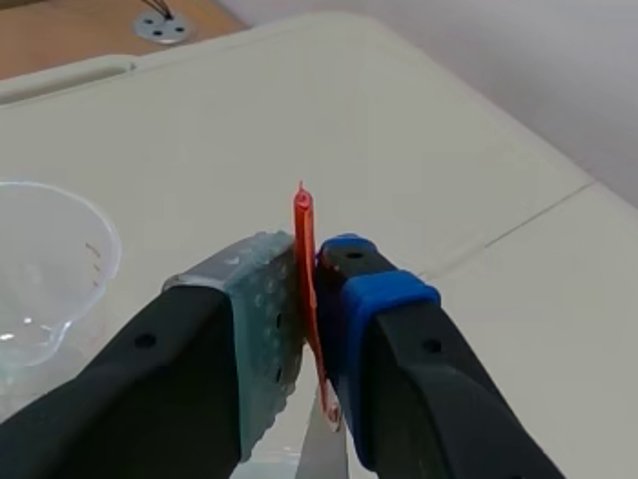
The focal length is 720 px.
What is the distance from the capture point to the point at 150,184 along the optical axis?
0.44m

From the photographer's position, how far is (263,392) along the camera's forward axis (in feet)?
0.38

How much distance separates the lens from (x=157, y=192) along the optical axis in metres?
0.44

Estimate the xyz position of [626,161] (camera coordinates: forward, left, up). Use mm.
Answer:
(631, -281, 72)

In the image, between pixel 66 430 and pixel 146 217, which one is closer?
pixel 66 430

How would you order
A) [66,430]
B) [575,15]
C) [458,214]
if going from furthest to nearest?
[575,15] → [458,214] → [66,430]

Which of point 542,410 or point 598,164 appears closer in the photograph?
point 542,410

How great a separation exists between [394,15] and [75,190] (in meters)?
0.47

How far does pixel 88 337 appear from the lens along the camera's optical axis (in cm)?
28.2

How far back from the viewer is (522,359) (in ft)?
1.26

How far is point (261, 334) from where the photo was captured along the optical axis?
0.372ft

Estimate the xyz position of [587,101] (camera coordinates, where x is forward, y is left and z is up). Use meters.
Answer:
(0.636, -0.246, 0.127)

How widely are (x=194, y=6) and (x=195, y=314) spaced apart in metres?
1.00

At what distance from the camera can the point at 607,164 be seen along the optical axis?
64.7 cm

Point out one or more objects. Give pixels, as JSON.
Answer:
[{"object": "orange handle", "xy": [305, 252]}]

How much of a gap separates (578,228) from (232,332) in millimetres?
407

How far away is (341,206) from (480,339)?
12.3 centimetres

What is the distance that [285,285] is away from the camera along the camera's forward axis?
12.1cm
